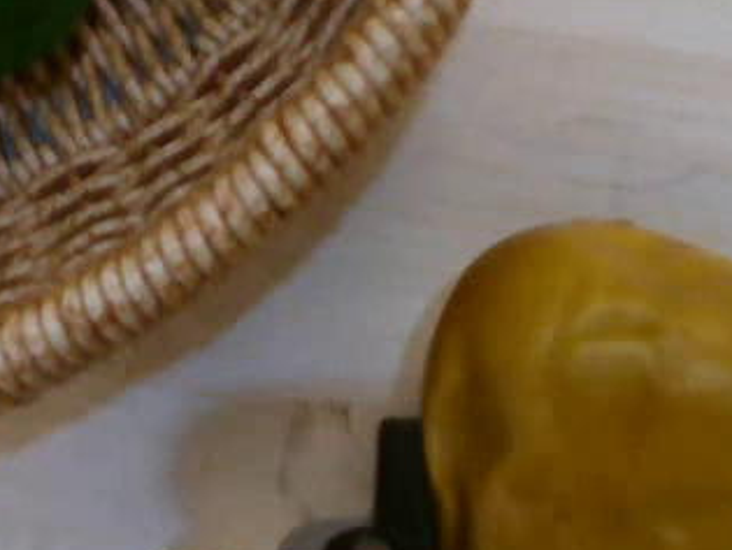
Q: Give the pixel coordinates of a woven basket.
A: (x=187, y=223)
